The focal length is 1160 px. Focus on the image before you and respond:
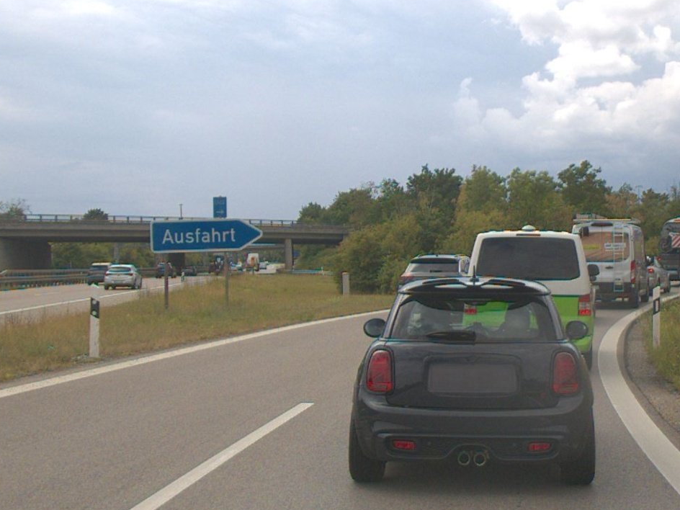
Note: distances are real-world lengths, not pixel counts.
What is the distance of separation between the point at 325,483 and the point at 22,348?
12299 millimetres

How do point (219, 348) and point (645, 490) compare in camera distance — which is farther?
point (219, 348)

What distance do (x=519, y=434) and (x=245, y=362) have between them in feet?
33.7

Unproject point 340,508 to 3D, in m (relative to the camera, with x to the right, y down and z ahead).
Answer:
(0.00, 1.57, 7.59)

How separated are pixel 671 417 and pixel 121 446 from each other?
571 cm

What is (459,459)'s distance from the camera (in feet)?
29.1

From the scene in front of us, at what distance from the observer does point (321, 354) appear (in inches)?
748

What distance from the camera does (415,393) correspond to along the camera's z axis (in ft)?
26.1

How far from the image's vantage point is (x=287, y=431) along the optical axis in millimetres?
10800

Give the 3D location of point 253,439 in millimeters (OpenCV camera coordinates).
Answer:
(-748, 1540, 10323)

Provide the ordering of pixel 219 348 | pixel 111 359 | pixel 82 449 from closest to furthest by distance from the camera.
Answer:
pixel 82 449 < pixel 111 359 < pixel 219 348

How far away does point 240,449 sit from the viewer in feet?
32.1

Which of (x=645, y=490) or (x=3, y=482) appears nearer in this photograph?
(x=645, y=490)

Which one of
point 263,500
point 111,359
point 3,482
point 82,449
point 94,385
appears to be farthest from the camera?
point 111,359

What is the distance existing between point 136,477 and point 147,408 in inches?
153

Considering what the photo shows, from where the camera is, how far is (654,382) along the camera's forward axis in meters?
15.5

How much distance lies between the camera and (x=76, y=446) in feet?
32.7

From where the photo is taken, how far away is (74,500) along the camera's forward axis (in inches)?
305

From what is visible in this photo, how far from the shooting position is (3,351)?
18.2 meters

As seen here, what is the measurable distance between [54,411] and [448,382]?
5674mm

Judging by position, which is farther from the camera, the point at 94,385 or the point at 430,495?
the point at 94,385

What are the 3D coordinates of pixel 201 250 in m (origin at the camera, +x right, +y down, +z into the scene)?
(-4.32, -0.14, 37.24)

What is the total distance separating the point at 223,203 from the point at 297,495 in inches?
1182
